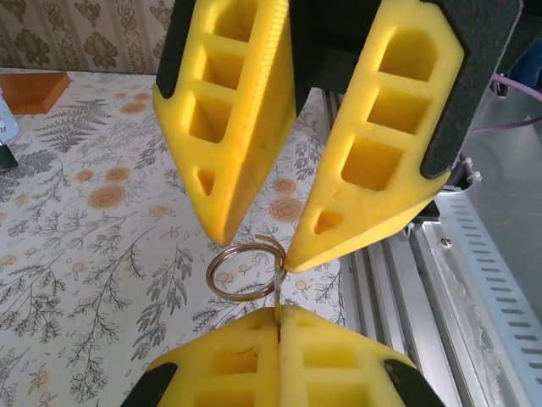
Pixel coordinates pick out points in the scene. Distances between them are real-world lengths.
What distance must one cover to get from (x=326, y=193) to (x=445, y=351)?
0.247 m

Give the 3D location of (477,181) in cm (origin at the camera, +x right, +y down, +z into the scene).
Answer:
(25.4, -2.8, 40.9)

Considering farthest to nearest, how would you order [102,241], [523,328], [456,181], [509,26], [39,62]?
[39,62] → [456,181] → [102,241] → [523,328] → [509,26]

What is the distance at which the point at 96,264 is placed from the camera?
0.984 feet

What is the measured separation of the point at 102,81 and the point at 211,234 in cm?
64.1

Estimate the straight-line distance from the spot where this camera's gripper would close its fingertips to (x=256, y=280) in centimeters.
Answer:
20.4

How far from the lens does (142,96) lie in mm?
558

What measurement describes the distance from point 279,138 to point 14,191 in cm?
39.7

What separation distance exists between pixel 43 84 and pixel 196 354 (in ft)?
2.112

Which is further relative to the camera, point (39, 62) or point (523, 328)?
point (39, 62)

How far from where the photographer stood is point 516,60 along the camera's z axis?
97 mm

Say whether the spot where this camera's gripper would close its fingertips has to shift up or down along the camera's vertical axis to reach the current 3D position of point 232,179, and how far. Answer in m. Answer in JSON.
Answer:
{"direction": "up", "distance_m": 0.040}

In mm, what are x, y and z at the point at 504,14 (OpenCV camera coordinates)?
(45, -37, 63)

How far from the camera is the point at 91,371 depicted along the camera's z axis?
0.762 feet

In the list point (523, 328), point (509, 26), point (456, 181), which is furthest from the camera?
point (456, 181)

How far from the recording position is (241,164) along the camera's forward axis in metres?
0.079

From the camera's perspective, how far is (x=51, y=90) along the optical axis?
1.733 feet

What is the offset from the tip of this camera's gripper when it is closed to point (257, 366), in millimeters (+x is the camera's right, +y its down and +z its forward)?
(-5, -3, -31)

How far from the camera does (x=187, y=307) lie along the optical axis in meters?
0.272

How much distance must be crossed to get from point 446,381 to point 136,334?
234 mm

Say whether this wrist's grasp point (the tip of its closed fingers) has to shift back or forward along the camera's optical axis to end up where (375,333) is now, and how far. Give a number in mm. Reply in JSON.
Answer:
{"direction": "forward", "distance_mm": 171}

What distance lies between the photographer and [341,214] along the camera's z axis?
0.070 m

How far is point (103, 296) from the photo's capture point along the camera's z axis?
0.907 feet

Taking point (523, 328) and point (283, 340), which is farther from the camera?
point (523, 328)

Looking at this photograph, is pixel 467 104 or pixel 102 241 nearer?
pixel 467 104

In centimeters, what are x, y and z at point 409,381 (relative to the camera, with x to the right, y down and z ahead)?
(2.3, 3.1, 5.7)

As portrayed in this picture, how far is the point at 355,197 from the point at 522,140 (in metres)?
0.559
